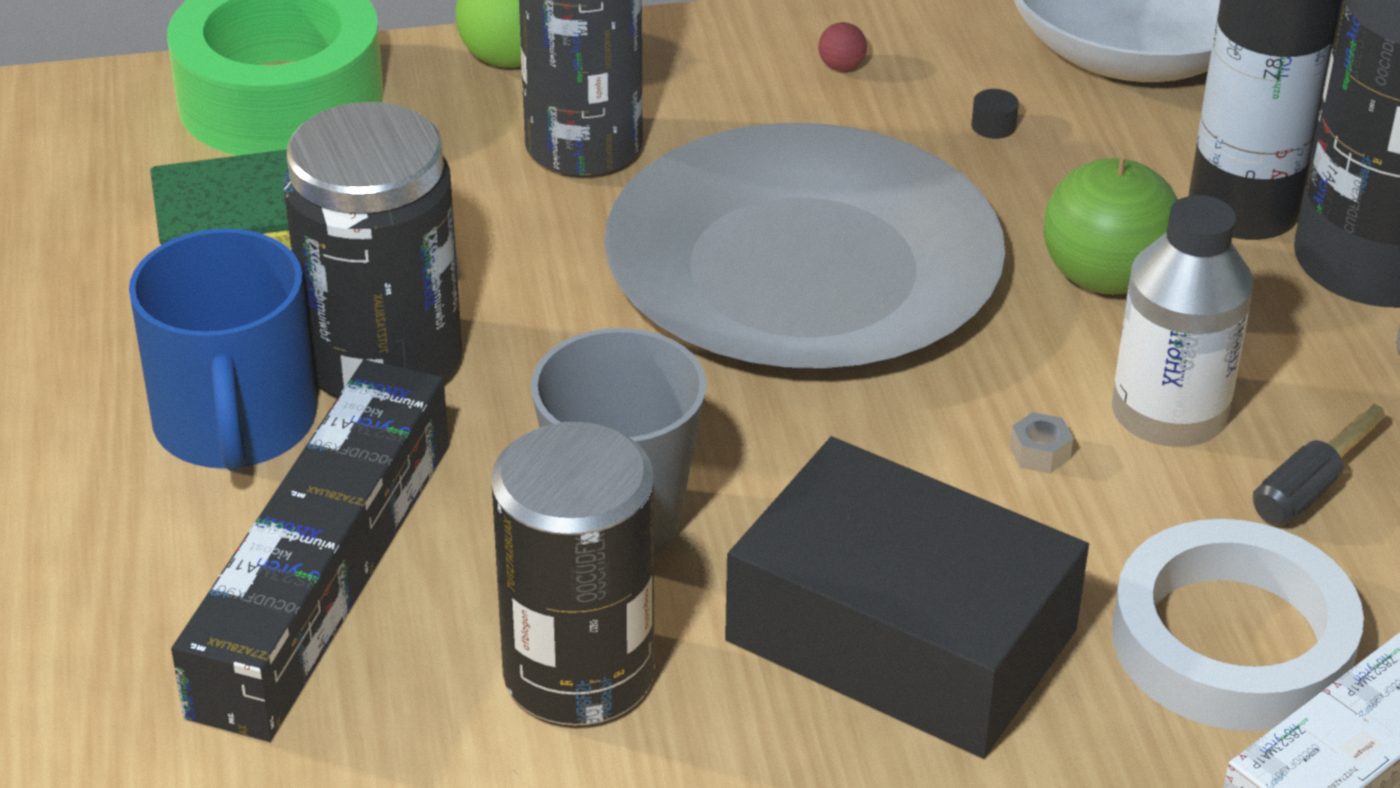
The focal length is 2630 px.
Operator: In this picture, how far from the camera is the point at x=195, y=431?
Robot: 1.23 m
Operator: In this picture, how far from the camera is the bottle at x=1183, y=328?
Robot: 1.21 m
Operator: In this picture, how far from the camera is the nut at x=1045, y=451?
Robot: 1.24 m
